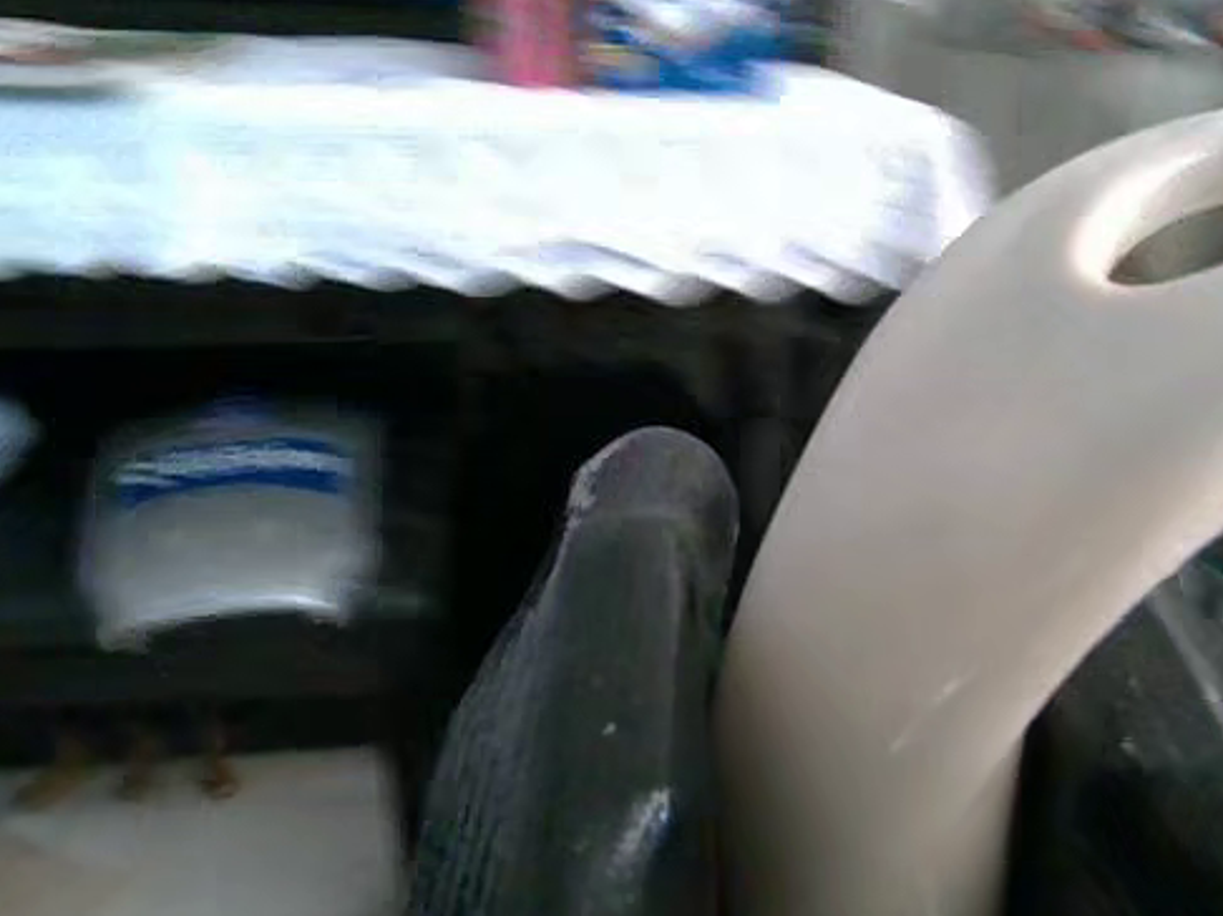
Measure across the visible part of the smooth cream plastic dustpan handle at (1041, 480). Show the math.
Real span ≈ 2.4 cm
Edges: (871, 337), (1158, 578)
Span in the image = √((1158 − 871)² + (578 − 337)²) = 375 px
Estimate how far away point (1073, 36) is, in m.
0.992
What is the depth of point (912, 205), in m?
0.655
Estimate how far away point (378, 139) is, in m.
0.590
